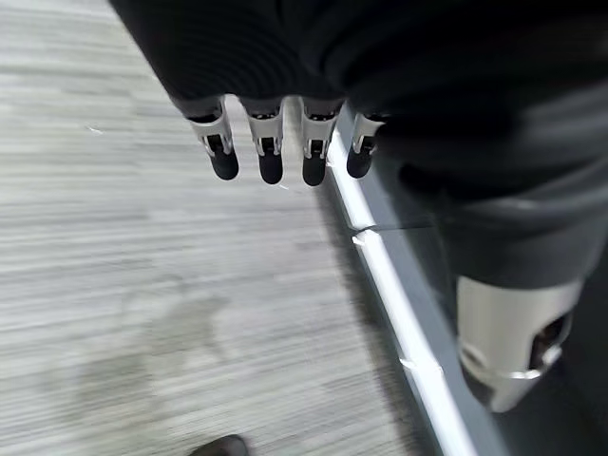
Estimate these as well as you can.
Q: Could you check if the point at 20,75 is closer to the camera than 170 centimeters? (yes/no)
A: Yes.
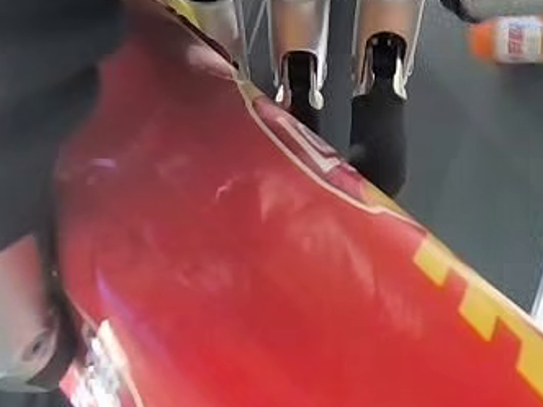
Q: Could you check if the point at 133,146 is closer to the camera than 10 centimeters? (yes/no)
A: Yes.
